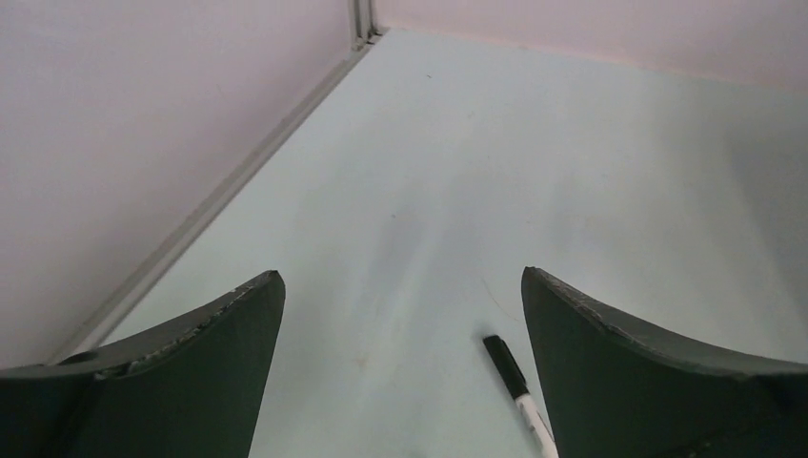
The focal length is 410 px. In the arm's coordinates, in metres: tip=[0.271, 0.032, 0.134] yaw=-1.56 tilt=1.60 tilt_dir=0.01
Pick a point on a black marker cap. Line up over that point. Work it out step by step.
Black marker cap: at (503, 360)
Going straight down, the gripper lands at: (410, 404)
Offset right in the image ≈ 0.059 m
Offset up in the image ≈ 0.026 m
Image right, in the arm's axes = (cos(yaw), sin(yaw)) = (cos(-1.56), sin(-1.56)) = (0.011, -1.000)
Image up, in the arm's axes = (-sin(yaw), cos(yaw)) = (1.000, 0.011)
Move = offset right · image right + offset up · image up = 0.059 · (0.011, -1.000) + 0.026 · (1.000, 0.011) = (0.027, -0.059) m
New position = tip + move = (0.271, 0.032) + (0.027, -0.059) = (0.298, -0.027) m
Distance to move = √(0.027² + (-0.059)²) = 0.065 m
Lined up before the move (within 0.02 m)? 0.065 ≥ 0.02, so no
